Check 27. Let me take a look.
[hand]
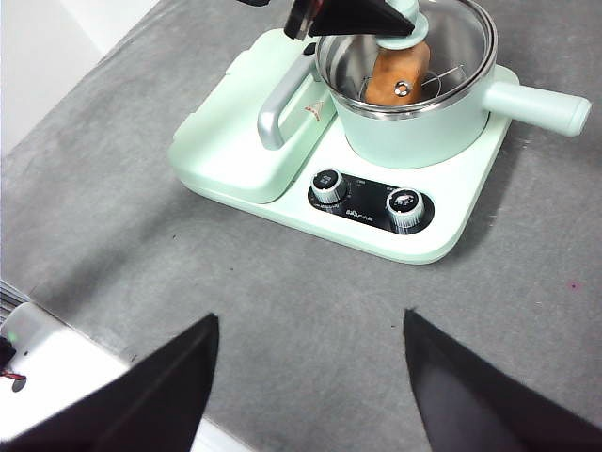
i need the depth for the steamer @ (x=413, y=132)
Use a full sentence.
The depth of the steamer @ (x=413, y=132) is 38.6 cm.
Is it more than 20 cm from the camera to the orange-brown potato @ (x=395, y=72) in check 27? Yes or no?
yes
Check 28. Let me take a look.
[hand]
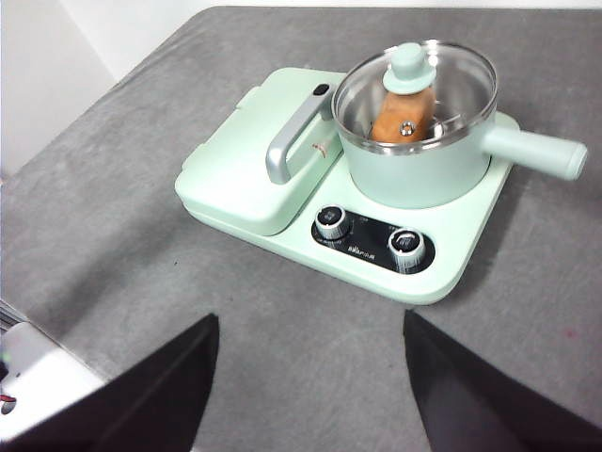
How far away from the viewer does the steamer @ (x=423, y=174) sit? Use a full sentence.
The steamer @ (x=423, y=174) lies at roughly 39.8 cm from the camera.
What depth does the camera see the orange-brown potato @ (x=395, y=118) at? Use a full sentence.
In camera coordinates, the orange-brown potato @ (x=395, y=118) has a depth of 41.6 cm.
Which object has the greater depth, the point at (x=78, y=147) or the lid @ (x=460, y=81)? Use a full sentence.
Comparing the lid @ (x=460, y=81) and the point at (x=78, y=147), the more distant object is the point at (x=78, y=147).
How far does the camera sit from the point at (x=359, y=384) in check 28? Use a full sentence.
Measured from the camera, the point at (x=359, y=384) in check 28 is 40.1 cm away.
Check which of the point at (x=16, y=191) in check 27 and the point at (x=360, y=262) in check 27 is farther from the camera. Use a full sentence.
Of the point at (x=16, y=191) in check 27 and the point at (x=360, y=262) in check 27, the camera is farther from the point at (x=16, y=191) in check 27.
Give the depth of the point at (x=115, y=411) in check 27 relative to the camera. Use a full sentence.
From the lens, the point at (x=115, y=411) in check 27 is about 7.5 cm away.
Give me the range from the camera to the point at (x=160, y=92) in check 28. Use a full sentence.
The point at (x=160, y=92) in check 28 has a depth from the camera of 84.1 cm.
